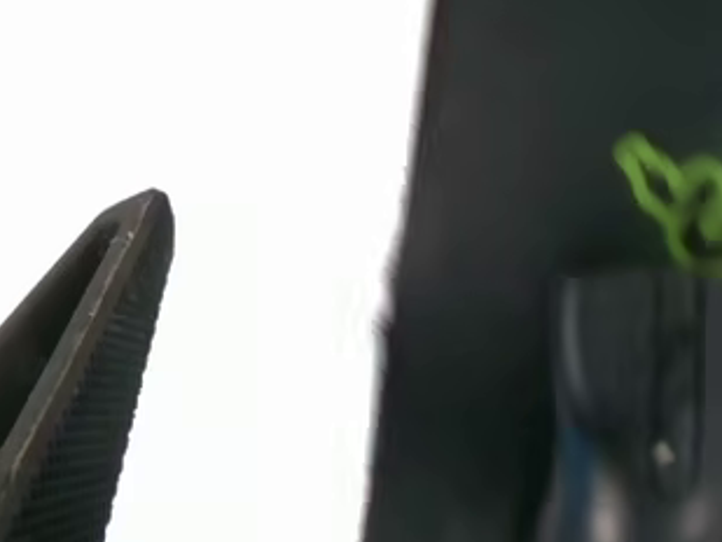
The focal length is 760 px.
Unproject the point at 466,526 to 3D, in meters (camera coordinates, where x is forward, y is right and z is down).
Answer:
(0.225, 0.032, 0.076)

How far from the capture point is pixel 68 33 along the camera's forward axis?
19.1 cm

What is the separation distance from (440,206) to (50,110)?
10.4 cm

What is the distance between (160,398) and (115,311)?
0.119 meters

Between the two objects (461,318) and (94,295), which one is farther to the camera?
(461,318)

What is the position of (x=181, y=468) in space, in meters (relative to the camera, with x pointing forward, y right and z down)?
(0.220, -0.051, 0.056)

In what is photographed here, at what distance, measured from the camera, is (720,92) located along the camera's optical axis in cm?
19.5

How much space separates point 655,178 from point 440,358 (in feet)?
0.252

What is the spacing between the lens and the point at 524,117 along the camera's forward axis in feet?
0.644

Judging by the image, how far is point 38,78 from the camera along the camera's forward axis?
0.194 meters

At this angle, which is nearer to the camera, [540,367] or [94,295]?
[94,295]

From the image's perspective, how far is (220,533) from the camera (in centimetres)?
22.5

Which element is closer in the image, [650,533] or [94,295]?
[94,295]

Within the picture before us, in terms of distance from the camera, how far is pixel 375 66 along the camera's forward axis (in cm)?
19.3

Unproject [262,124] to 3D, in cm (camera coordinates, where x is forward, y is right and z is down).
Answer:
(19.7, -2.5, -3.8)

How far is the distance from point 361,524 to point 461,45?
139mm

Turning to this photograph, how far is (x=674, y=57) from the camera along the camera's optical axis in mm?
192

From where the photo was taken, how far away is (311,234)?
20.4 cm

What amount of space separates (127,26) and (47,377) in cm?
12.8

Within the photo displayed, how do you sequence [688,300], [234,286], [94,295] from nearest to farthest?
[94,295], [688,300], [234,286]

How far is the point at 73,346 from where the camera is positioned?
0.092 metres

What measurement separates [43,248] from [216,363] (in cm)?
5.5

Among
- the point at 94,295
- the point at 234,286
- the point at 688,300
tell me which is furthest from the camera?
the point at 234,286
